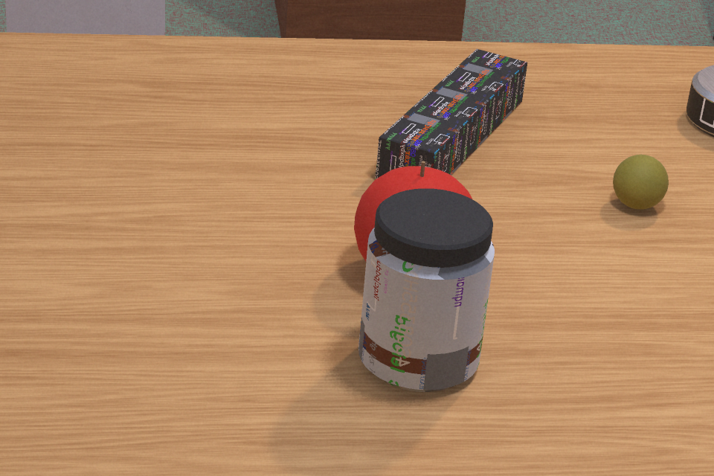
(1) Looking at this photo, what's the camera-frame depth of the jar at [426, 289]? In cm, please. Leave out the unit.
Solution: 89.6
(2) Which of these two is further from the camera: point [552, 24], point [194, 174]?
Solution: point [552, 24]
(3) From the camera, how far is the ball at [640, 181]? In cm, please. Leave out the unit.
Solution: 112.4
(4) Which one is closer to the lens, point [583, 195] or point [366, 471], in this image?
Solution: point [366, 471]
